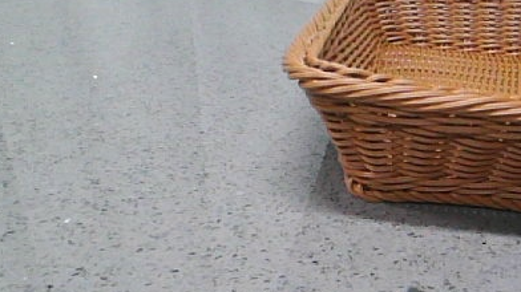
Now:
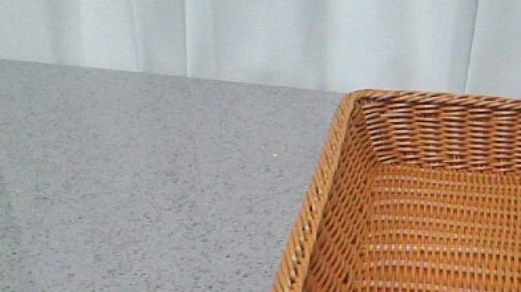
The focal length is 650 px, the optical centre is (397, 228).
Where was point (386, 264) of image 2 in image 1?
hidden
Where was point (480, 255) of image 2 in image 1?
hidden
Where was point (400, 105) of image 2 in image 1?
out of view
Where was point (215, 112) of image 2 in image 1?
[217, 10]
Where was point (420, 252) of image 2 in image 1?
hidden
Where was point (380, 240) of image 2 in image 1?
hidden
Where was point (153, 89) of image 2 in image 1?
out of view
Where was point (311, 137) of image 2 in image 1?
hidden
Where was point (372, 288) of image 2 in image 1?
hidden
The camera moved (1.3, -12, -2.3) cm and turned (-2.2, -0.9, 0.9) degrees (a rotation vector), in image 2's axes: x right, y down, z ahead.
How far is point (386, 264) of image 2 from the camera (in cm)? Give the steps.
Match in image 1: hidden, so can't triangulate
Depth by eye ≈ 44.1 cm
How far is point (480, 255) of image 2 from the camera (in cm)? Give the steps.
Match in image 1: hidden, so can't triangulate
Depth by eye ≈ 45.9 cm
